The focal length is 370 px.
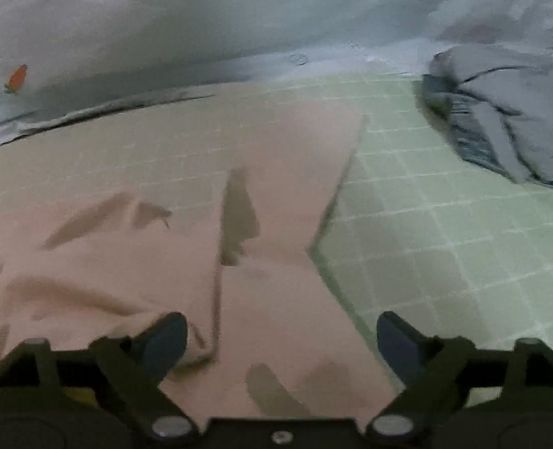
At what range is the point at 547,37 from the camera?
500 mm

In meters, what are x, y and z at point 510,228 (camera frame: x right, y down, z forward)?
(0.204, 0.004, 0.283)

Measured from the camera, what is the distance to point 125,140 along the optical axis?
1.488ft

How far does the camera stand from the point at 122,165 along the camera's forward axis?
0.410m

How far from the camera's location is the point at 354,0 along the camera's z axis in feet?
1.536

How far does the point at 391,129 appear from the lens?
16.18 inches

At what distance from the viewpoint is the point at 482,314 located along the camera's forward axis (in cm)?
23.0

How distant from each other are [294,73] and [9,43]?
0.444m

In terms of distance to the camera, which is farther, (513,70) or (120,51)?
(120,51)

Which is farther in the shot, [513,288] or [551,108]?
[551,108]

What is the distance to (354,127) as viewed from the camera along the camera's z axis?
0.417 meters

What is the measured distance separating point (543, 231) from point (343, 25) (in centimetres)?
40.3

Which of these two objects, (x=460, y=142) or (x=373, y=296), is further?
(x=460, y=142)

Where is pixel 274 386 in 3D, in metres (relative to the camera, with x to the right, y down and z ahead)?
(-0.002, 0.093, 0.201)

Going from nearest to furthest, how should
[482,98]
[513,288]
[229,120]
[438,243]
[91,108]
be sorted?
[513,288] → [438,243] → [482,98] → [229,120] → [91,108]

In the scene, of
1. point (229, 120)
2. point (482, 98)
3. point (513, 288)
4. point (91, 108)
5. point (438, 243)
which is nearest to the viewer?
point (513, 288)

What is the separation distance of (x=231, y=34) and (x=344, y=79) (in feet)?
0.581

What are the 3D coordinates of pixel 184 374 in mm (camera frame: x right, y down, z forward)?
(-54, 88, 205)

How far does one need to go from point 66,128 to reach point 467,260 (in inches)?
22.46

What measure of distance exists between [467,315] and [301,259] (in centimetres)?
12.7

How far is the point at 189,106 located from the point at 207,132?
92 millimetres

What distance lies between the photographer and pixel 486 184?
0.328 metres

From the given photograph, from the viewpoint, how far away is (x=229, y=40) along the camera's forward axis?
0.490 m
